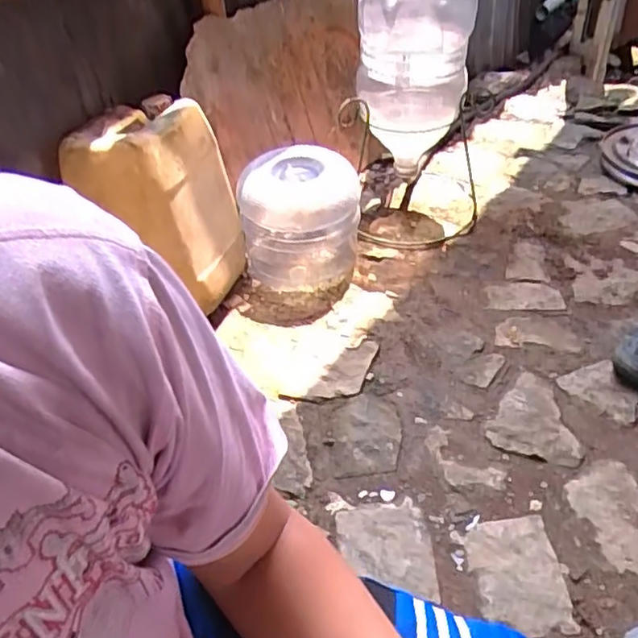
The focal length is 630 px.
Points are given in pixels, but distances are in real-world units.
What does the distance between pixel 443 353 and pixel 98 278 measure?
3.503ft

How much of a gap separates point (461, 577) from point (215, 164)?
86.4cm

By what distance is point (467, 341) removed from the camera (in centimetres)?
129.0

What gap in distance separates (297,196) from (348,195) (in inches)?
4.13

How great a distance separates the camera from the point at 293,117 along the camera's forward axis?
1554mm

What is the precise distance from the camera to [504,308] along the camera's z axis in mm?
1371

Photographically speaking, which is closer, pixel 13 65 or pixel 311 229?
pixel 13 65

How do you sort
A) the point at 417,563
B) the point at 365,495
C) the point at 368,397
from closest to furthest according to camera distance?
the point at 417,563, the point at 365,495, the point at 368,397

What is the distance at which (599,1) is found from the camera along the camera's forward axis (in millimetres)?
2257

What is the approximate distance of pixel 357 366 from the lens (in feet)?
4.010

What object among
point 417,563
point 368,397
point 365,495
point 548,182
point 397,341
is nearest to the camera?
point 417,563

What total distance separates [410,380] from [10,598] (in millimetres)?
1016

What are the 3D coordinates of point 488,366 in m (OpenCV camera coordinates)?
(0.331, 0.092, 1.237)

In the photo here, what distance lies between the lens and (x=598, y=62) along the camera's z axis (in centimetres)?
244.2

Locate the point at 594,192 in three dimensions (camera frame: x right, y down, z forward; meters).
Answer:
(0.720, -0.330, 1.657)

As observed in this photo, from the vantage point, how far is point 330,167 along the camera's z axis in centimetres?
129.9

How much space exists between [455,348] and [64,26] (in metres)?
0.936

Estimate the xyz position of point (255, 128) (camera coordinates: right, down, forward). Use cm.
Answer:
(-14.5, -43.8, 145.5)

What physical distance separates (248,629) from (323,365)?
0.770 metres

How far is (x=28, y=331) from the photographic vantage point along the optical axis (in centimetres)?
23.6

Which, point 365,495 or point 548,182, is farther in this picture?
point 548,182

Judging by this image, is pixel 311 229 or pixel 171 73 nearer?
pixel 171 73

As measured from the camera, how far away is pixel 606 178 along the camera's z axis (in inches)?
68.75
